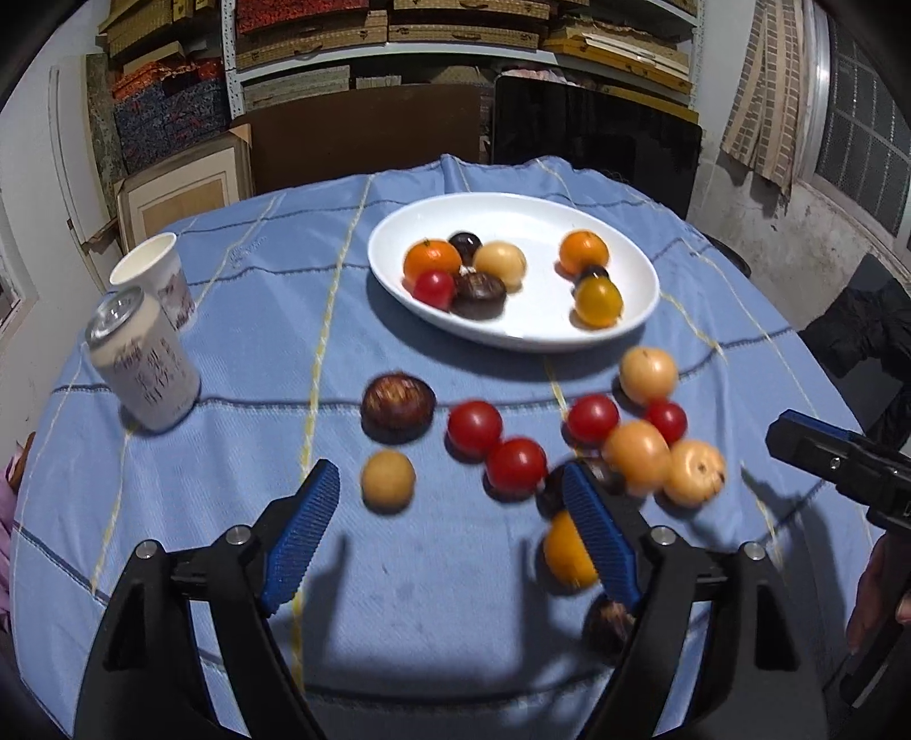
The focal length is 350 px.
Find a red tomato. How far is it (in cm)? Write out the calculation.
Pixel: (476, 425)
Opposite edges: (466, 454), (481, 401)
Size in the image = √((481 − 466)² + (454 − 401)²) = 55 px
Physical size ≈ 2.9 cm
Depth = focal length × physical size ÷ size in the image = 350 × 2.9 ÷ 55 = 18.5 cm
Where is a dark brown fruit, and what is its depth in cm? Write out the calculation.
Pixel: (397, 407)
Opposite edges: (362, 400), (432, 418)
Size in the image = √((432 − 362)² + (418 − 400)²) = 72 px
Physical size ≈ 4.0 cm
Depth = focal length × physical size ÷ size in the image = 350 × 4.0 ÷ 72 = 19.4 cm
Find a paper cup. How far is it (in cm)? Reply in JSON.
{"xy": [163, 260], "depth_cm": 20.3}
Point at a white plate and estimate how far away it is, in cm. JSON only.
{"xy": [533, 322], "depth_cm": 26.0}
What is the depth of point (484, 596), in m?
0.142
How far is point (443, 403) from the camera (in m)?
0.216
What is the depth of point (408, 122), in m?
0.993
